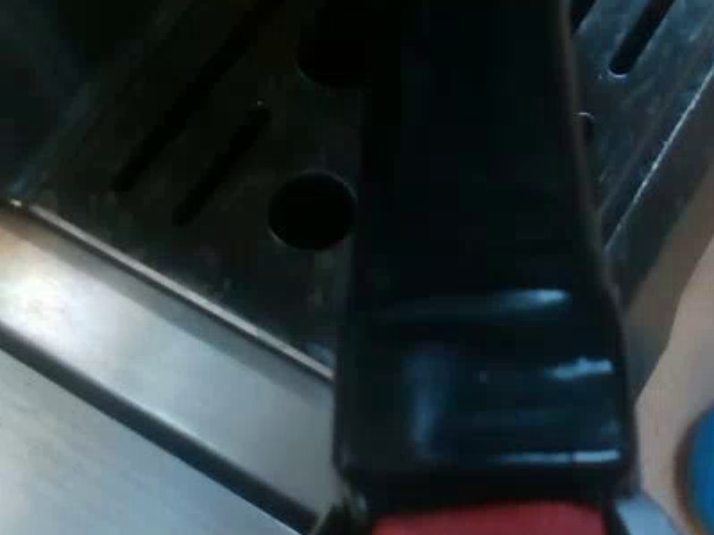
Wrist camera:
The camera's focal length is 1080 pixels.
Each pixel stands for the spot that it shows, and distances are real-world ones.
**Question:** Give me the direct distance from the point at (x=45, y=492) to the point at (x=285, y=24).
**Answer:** about 11.7 cm

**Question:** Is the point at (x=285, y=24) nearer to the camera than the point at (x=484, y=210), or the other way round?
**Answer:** the point at (x=484, y=210)

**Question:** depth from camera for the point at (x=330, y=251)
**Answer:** about 23.2 cm

